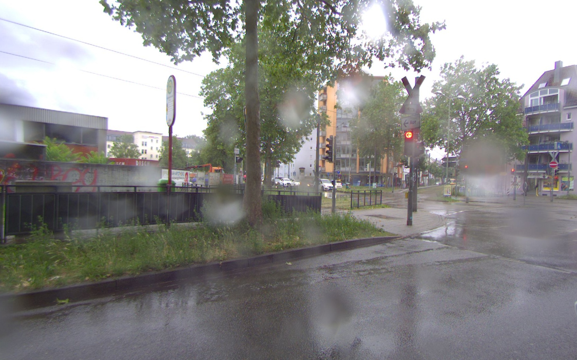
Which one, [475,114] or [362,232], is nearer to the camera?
[362,232]

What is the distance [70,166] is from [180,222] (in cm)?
1129

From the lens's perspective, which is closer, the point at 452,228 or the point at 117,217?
the point at 117,217

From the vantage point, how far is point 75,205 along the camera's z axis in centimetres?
610

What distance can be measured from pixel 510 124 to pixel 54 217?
42383mm

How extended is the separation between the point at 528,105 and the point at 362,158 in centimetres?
2944

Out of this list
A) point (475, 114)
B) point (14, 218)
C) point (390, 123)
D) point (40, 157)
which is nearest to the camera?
point (14, 218)

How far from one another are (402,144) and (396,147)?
28 centimetres

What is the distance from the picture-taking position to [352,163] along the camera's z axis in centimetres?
6679

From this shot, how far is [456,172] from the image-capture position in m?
35.7

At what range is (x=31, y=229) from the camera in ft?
18.3

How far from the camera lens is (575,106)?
4164 centimetres

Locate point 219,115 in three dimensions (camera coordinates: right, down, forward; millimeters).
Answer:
(-5663, -5135, 25630)

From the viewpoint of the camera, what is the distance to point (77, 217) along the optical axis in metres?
6.16

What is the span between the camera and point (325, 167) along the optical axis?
72538mm

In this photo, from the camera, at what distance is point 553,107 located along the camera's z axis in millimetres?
43156

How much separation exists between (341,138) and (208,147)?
28.3 metres

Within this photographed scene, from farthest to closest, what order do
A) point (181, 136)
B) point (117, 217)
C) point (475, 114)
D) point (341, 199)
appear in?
point (181, 136) > point (475, 114) > point (341, 199) > point (117, 217)

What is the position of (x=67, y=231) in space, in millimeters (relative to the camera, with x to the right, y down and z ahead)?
(-4035, 909, 5664)

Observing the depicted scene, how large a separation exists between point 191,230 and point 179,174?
17.4 meters

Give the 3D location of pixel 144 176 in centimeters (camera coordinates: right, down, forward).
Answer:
(-864, -19, 1858)

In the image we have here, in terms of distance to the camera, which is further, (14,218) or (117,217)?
(117,217)

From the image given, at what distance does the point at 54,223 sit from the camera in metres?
5.81
